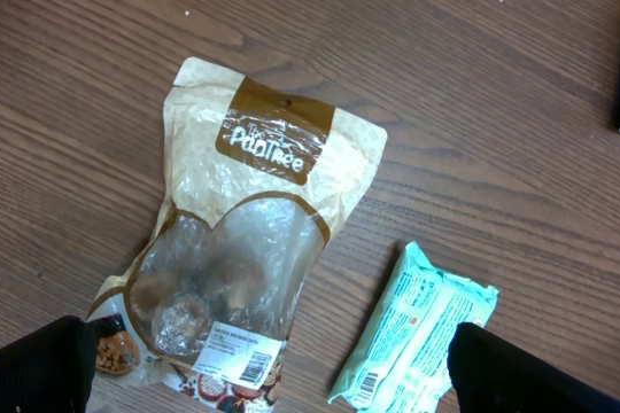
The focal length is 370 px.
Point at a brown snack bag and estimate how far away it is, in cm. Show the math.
Pixel: (273, 155)
Endpoints: (180, 390), (285, 95)
Size in pixels = sqrt((285 - 180)^2 + (390 - 95)^2) = 313 px
True size ≈ 20.8 cm
Depth = focal length * true size / size in pixels = 370 * 20.8 / 313 = 24.6 cm
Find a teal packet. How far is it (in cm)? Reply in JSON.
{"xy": [394, 380], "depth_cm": 26.3}
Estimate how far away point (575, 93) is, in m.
0.291
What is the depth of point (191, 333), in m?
0.227
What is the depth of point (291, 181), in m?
0.258
